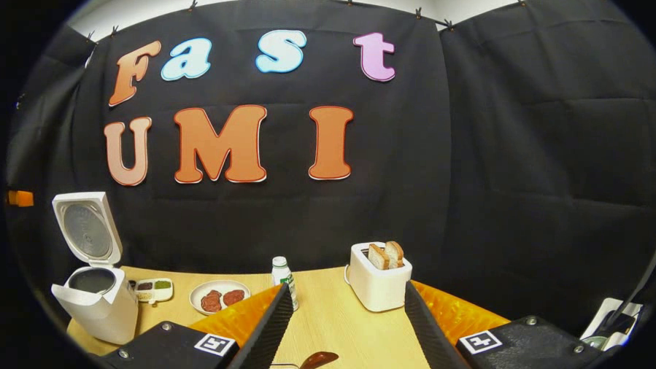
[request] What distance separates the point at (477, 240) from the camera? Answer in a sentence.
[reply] The distance from the camera to the point at (477, 240) is 32.2 in.
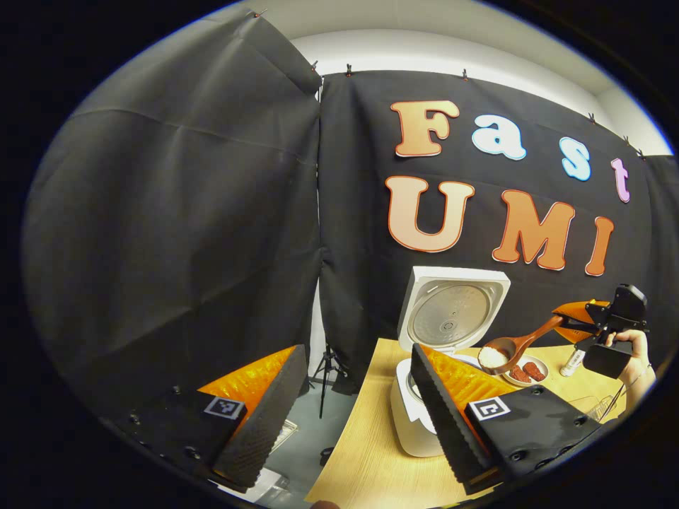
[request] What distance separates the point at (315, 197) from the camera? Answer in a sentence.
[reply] The distance from the camera to the point at (315, 197) is 35.0 in.
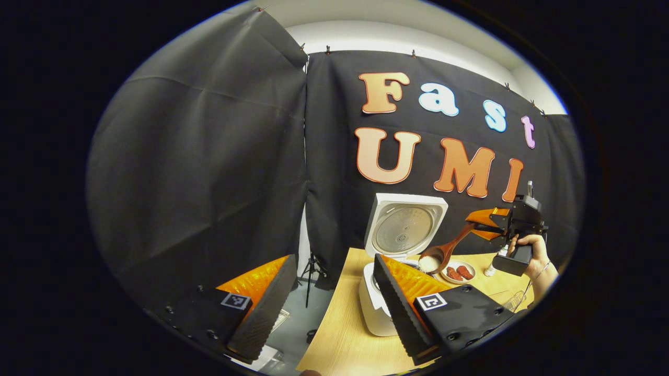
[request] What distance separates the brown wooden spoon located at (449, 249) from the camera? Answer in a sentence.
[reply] The distance from the camera to the brown wooden spoon located at (449, 249) is 11.3 in.
